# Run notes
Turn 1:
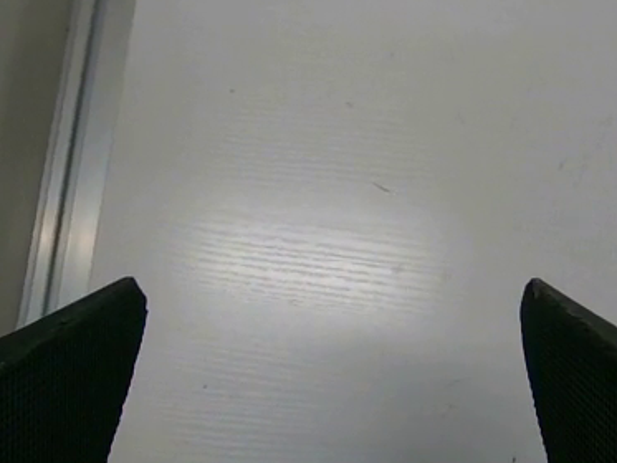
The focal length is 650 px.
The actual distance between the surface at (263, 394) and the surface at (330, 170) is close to 142 millimeters.
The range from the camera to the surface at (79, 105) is 432 millimeters.
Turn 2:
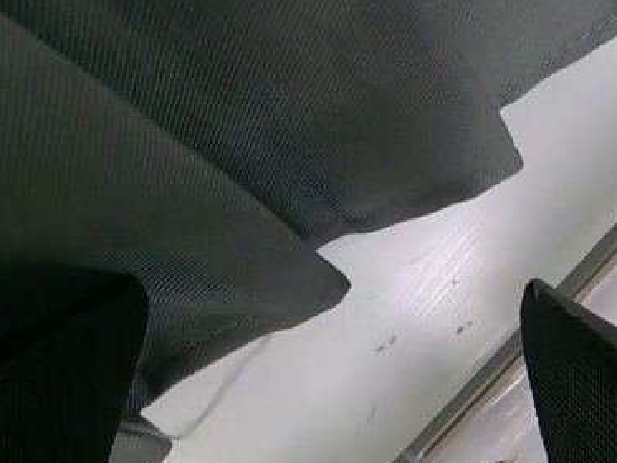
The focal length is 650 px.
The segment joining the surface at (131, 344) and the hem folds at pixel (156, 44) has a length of 68 millimeters.
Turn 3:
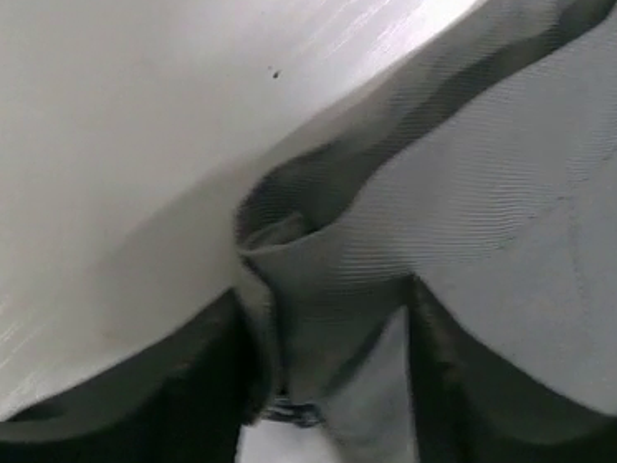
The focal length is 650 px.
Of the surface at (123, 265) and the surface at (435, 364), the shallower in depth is the surface at (435, 364).
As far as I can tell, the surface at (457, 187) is 157 millimeters from the camera.
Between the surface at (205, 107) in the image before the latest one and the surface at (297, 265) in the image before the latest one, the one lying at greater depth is the surface at (297, 265) in the image before the latest one.
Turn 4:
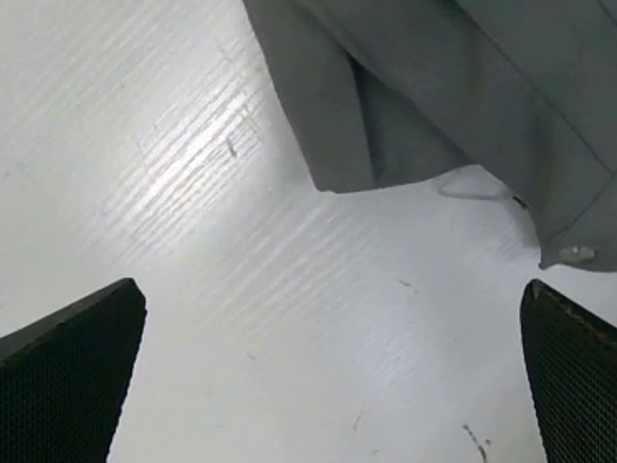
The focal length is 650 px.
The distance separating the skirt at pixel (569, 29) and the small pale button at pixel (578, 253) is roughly 96 millimeters.
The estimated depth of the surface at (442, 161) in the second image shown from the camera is 145 millimeters.
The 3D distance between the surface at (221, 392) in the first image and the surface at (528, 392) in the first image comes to 185 millimeters.
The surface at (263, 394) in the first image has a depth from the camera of 394 millimeters.
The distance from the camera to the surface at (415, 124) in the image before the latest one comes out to 151 millimeters.
